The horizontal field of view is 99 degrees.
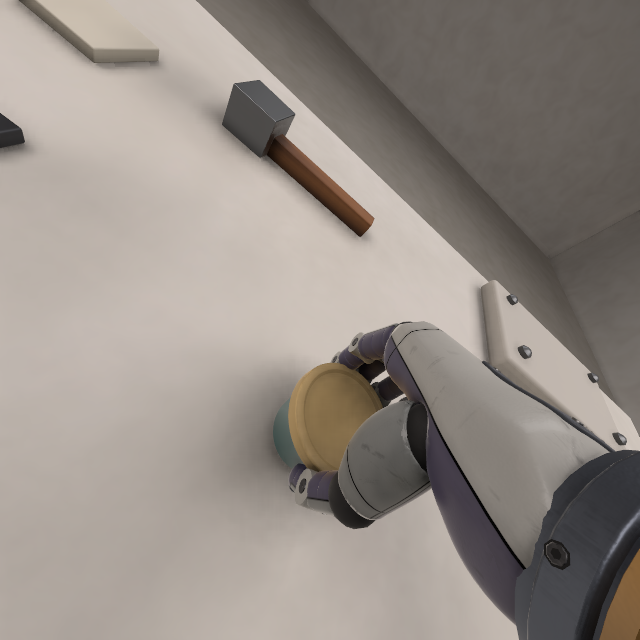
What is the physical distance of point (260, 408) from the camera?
8.04 inches

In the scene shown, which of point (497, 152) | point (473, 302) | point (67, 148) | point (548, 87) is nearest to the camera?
point (67, 148)

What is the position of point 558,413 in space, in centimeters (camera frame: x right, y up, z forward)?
(6.2, -2.4, 7.0)

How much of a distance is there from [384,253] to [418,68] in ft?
23.158

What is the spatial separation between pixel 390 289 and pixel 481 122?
7.201m

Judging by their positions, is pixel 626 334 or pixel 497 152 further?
pixel 497 152

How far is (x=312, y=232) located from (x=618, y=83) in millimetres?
7688

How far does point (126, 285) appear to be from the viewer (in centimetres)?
19.3

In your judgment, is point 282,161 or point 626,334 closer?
point 282,161

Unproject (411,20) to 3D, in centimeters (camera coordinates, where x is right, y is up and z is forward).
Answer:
(164.9, 539.7, 491.5)

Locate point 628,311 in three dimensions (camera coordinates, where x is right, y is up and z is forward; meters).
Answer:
(5.204, 0.143, 4.601)

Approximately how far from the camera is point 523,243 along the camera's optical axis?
5.847 m

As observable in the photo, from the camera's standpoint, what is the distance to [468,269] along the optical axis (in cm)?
60.1

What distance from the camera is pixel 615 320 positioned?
467.7 cm

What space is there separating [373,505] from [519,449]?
5.7cm

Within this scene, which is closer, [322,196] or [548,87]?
[322,196]

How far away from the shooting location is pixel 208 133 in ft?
1.059

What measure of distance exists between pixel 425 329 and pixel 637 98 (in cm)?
798.8

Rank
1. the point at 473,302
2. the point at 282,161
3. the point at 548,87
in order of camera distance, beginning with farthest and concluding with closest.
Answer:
the point at 548,87 > the point at 473,302 > the point at 282,161

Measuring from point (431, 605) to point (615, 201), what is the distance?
8.534 meters

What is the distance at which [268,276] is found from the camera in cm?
27.0

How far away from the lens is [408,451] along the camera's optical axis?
0.285 ft

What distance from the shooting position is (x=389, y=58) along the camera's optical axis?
17.499 feet
